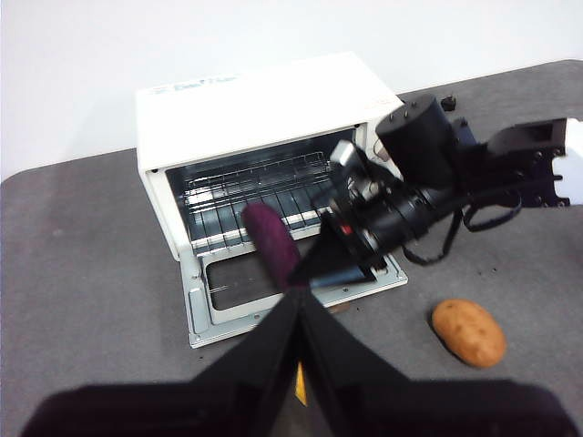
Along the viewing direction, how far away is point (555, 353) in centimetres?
Approximately 51.2 cm.

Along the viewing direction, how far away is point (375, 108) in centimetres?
Approximately 54.9 cm.

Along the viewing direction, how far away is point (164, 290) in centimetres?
Approximately 61.3 cm.

